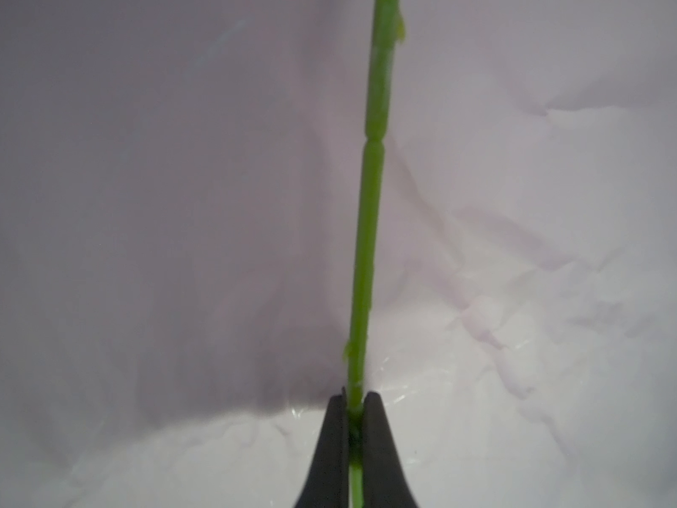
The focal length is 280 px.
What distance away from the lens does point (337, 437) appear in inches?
2.93

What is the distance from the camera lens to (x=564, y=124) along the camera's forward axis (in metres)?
0.088

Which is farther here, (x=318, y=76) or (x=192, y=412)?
(x=192, y=412)

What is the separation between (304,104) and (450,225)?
0.055m

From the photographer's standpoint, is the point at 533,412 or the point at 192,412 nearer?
the point at 192,412

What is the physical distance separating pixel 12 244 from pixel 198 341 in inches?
1.89

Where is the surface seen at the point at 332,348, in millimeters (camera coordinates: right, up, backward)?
(-2, -29, -96)

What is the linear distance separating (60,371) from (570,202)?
16.5cm

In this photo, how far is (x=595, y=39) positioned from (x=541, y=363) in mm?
107

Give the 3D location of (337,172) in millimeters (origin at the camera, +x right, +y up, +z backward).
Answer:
(0, 21, -80)

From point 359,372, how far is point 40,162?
0.331 feet

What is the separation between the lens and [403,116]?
0.078 m

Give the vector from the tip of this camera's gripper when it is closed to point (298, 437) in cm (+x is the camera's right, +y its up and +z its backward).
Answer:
(-1.7, -1.2, -0.9)

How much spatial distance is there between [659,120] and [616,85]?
0.024m

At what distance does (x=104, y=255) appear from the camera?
0.076 meters

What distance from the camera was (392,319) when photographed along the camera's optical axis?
0.317ft

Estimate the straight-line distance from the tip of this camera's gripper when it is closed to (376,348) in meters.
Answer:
0.022

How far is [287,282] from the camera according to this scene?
0.086 meters

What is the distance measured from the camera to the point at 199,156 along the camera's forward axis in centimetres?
7.3

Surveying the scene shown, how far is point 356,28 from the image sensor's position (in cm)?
7.1

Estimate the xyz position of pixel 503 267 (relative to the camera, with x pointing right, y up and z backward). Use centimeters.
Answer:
(5.8, -0.4, -9.8)

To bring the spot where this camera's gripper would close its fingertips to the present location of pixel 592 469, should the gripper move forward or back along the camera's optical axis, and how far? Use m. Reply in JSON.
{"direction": "forward", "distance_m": 0.049}

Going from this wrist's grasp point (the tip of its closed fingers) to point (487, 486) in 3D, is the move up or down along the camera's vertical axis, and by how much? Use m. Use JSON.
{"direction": "down", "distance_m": 0.051}

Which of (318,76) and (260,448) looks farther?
(260,448)

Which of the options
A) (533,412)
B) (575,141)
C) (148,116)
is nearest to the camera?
(148,116)

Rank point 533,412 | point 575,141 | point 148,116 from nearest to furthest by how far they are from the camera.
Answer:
1. point 148,116
2. point 575,141
3. point 533,412

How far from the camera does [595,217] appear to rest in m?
0.100
